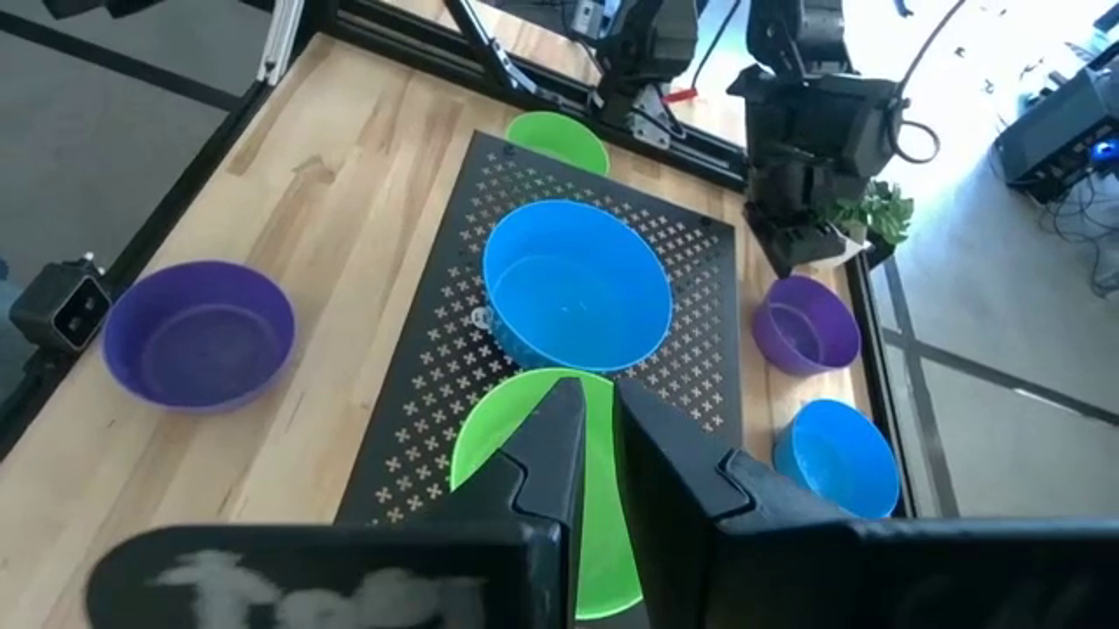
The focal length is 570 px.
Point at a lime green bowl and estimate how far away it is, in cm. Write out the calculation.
Position in the image: (546, 131)
Edges: (514, 120), (608, 155)
Size in the image = sqrt((608 - 514)^2 + (155 - 120)^2) = 100 px
True size: about 11.2 cm
Distance from the camera = focal length * true size / size in the image = 570 * 11.2 / 100 = 63.8 cm
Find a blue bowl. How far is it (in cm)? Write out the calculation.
Position in the image: (572, 271)
Edges: (485, 285), (668, 285)
Size in the image = 668 - 485 = 183 px
True size: about 11.3 cm
Distance from the camera = focal length * true size / size in the image = 570 * 11.3 / 183 = 35.2 cm
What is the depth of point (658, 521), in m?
0.079
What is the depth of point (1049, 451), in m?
2.046
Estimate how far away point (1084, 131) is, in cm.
273.1
